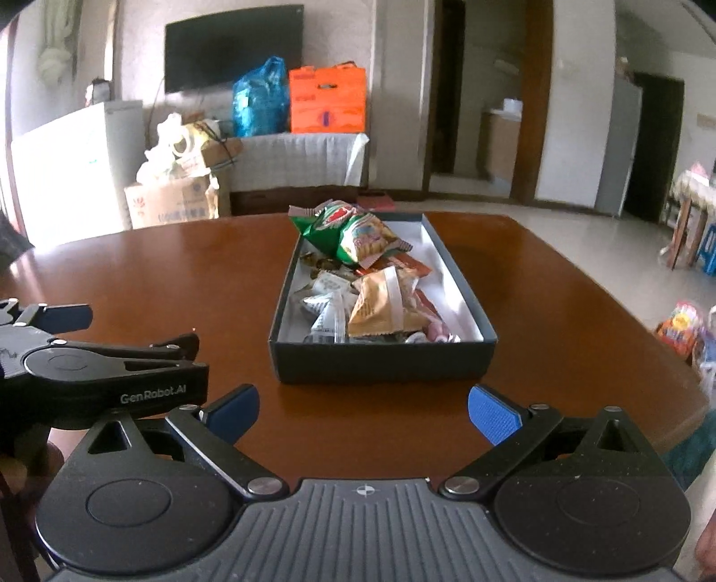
In camera coordinates, the point at <363, 454> has a depth of 19 cm.
The range from the camera to the point at <168, 336> is 28 cm.
From the viewpoint of this photo, the point at <418, 206> is 219 cm away.
Measured from the camera, the point at <483, 119> sits behind the point at <604, 123> by 96 cm.
Comparing how far the point at <480, 287> and the point at <438, 164> are from the camera, the farther is the point at <438, 164>.
A straight line from the point at <480, 287> to the point at <438, 164> would be 348 cm long.
The real-world distance between the point at <418, 206> and the point at <483, 119> is approximately 193 cm.
